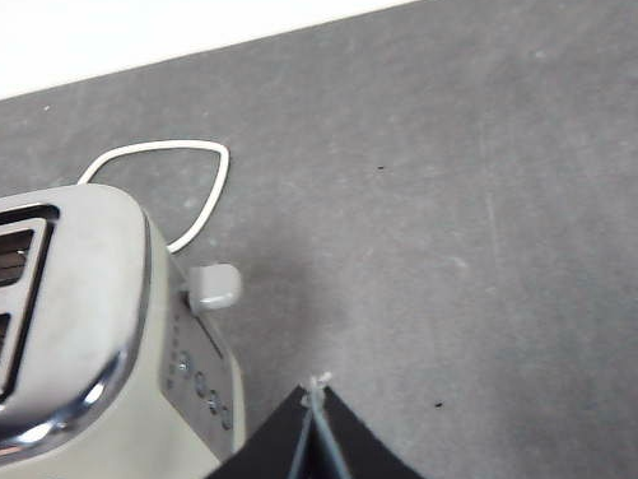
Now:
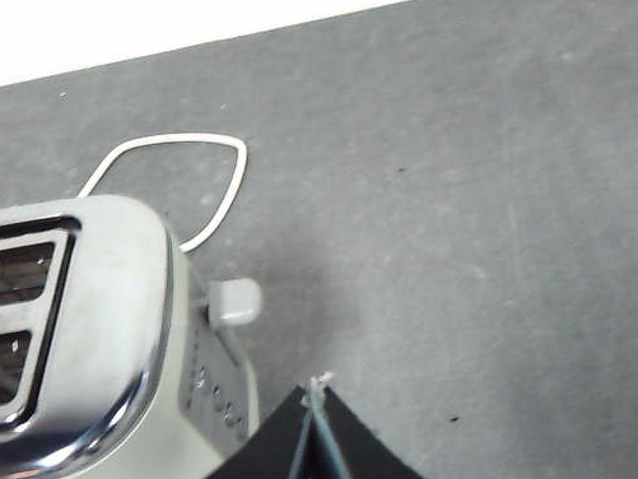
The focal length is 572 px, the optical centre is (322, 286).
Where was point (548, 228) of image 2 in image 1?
[525, 217]
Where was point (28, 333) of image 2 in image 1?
[7, 316]
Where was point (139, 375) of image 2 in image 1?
[117, 354]
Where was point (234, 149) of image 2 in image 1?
[217, 154]
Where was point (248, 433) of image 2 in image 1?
[235, 423]
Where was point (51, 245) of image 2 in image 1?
[30, 233]
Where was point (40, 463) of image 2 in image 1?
[18, 439]
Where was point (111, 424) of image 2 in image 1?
[89, 402]
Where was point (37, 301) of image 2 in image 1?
[16, 285]
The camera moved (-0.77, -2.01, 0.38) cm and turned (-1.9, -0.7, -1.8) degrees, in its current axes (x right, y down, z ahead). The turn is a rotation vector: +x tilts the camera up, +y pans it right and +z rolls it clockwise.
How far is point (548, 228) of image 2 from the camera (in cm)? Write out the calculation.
In image 1: (525, 217)
Lens distortion: small
Without the rotation = (525, 217) rotated by (1.9, 0.7, 1.8) degrees = (536, 204)
Parallax in y = 204 − 228 = -24 px
Pixels from centre = 204 − 286 = -82 px
Depth = (focal length × move down − pixels from centre × move ahead) ÷ parallax = (572 × (-2.01) − (-82) × 0.38) ÷ (-24) = (-1149.72 − (-31.16)) ÷ (-24) = -1118.56 ÷ (-24) = 46.6 cm
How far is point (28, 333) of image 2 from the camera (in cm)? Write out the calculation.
In image 1: (7, 316)
Lens distortion: small
Without the rotation = (7, 316) rotated by (1.9, 0.7, 1.8) degrees = (16, 287)
Parallax in y = 287 − 333 = -46 px
Pixels from centre = 287 − 286 = 1 px
Depth = (focal length × move down − pixels from centre × move ahead) ÷ parallax = (572 × (-2.01) − 1 × 0.38) ÷ (-46) = (-1149.72 − 0.38) ÷ (-46) = -1150.1 ÷ (-46) = 25.0 cm
